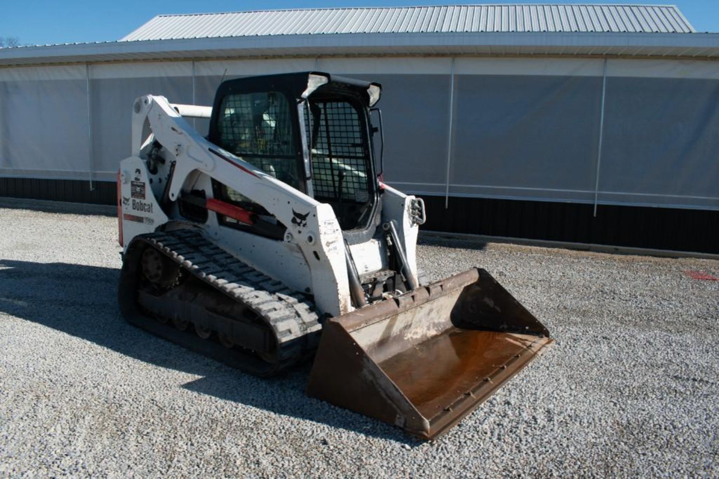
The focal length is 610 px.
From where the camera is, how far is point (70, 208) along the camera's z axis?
13.7m

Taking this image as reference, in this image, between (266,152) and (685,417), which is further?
(266,152)

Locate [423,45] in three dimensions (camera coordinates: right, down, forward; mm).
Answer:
(1119, -3392, 10719)

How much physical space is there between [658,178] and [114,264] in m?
9.03

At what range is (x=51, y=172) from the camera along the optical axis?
47.3 feet

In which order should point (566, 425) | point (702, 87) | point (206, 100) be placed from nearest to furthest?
point (566, 425) < point (702, 87) < point (206, 100)

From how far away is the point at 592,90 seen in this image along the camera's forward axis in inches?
428

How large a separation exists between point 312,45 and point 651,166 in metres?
6.44

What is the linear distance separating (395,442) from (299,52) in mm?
9481

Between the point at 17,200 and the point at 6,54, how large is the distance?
334 centimetres

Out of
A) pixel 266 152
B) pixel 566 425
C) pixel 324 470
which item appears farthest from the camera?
pixel 266 152

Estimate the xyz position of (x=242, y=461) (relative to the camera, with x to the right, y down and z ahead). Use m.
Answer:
(-0.65, 1.23, 3.39)

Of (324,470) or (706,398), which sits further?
(706,398)

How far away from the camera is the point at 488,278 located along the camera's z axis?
557cm

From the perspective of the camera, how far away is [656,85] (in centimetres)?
1059

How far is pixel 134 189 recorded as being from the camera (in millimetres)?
6090

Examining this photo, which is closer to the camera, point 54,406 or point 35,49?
point 54,406

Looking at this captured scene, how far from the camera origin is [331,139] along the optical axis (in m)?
5.94

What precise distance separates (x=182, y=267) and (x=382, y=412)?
2.46 meters

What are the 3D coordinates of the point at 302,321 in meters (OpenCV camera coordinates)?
(-0.42, 0.60, 4.46)

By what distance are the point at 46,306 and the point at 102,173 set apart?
8421 millimetres

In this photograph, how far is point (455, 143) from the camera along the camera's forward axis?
1160 cm

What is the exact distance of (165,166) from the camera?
5965mm
